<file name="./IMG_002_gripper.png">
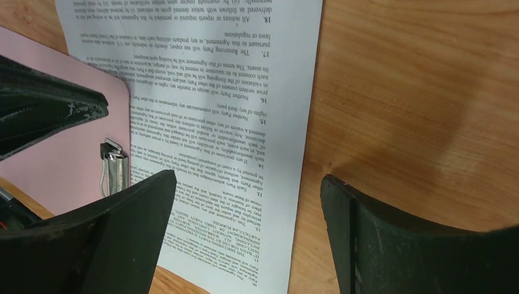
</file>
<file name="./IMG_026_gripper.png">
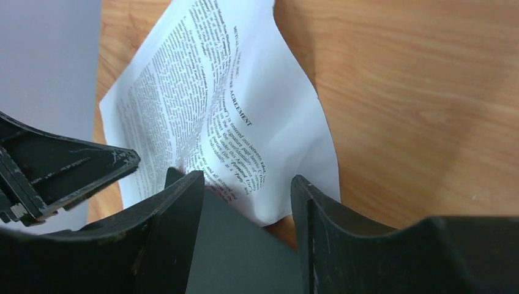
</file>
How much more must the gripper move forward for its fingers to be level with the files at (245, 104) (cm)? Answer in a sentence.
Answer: To be level with the files at (245, 104), the gripper must still advance 4.3 centimeters.
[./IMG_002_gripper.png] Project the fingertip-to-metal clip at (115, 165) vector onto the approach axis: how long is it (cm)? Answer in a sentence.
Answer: Projected onto the approach axis, the distance from the fingertips to the metal clip at (115, 165) comes to 5.1 centimeters.
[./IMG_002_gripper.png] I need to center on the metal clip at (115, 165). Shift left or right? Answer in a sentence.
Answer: To bring the tool in line with the metal clip at (115, 165), nudge it left.
